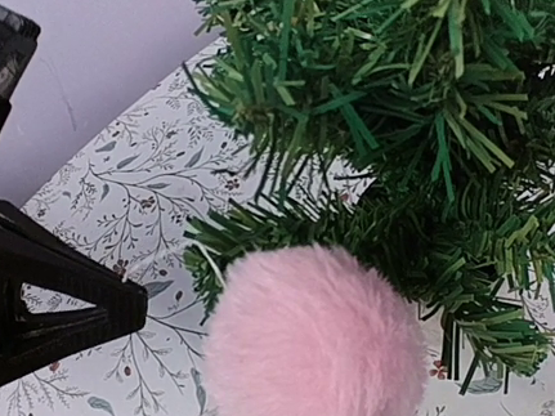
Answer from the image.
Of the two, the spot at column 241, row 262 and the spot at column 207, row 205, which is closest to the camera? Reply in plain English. In this photo, of the spot at column 241, row 262 and the spot at column 207, row 205, the one closer to the camera is the spot at column 241, row 262.
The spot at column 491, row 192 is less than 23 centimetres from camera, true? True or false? true
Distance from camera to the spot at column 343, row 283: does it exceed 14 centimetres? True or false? false
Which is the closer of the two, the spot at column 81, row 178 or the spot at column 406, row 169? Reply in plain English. Between the spot at column 81, row 178 and the spot at column 406, row 169, the lens is nearest to the spot at column 406, row 169.
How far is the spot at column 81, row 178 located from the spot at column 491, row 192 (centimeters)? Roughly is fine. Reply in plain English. A straight line from the spot at column 81, row 178 to the spot at column 491, row 192 would be 48 centimetres long.
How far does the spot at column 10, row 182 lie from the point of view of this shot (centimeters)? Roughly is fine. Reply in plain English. The spot at column 10, row 182 has a depth from the camera of 54 centimetres.
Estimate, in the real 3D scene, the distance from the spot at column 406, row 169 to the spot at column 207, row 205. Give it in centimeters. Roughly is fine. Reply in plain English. The vector from the spot at column 406, row 169 to the spot at column 207, row 205 has a length of 29 centimetres.
